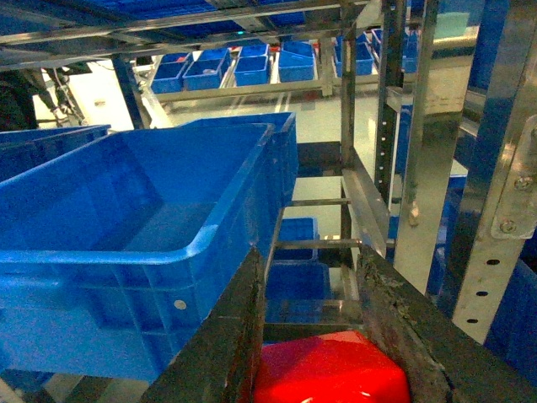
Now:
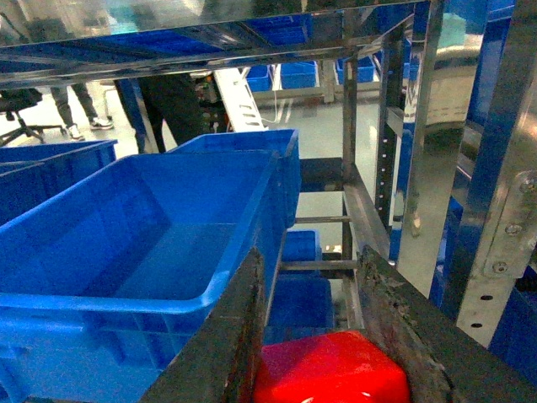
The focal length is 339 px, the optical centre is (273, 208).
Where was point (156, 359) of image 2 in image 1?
[139, 322]
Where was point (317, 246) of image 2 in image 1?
[315, 233]
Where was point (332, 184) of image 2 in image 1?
[330, 169]
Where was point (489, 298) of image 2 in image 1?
[495, 263]
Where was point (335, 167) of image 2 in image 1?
[333, 151]
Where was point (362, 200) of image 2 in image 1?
[360, 182]
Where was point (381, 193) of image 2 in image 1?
[380, 178]
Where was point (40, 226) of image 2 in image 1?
[22, 194]
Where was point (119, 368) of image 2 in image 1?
[100, 331]
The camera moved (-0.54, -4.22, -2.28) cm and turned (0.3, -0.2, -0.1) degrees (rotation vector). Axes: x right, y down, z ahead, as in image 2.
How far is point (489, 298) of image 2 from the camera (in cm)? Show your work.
In image 1: (495, 263)
Lens distortion: small
Corrected for the turn = (495, 263) rotated by (-0.3, 0.2, 0.1) degrees = (497, 265)
Parallax in y = 265 - 298 = -33 px
Pixels from centre = 265 - 208 = 57 px
Depth = (focal length × move down - pixels from centre × move ahead) / parallax = (339 × (-4.22) - 57 × (-2.28)) / (-33) = (-1430.58 - (-129.96)) / (-33) = -1300.62 / (-33) = 39.4 cm
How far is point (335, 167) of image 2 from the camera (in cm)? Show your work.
In image 1: (333, 151)
Lens distortion: small
Corrected for the turn = (333, 151) rotated by (-0.3, 0.2, 0.1) degrees = (334, 153)
Parallax in y = 153 - 167 = -14 px
Pixels from centre = 153 - 208 = -55 px
Depth = (focal length × move down - pixels from centre × move ahead) / parallax = (339 × (-4.22) - (-55) × (-2.28)) / (-14) = (-1430.58 - 125.4) / (-14) = -1555.98 / (-14) = 111.1 cm
